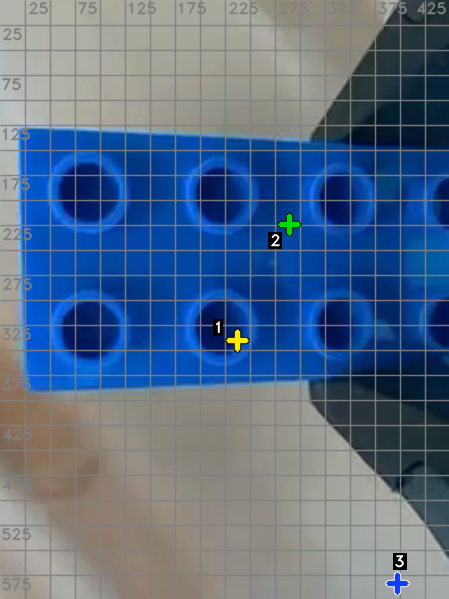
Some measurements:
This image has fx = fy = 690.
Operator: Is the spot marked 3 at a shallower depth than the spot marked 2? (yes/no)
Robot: No.
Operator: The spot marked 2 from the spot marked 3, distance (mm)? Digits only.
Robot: 81
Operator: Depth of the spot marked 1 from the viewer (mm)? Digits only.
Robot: 84
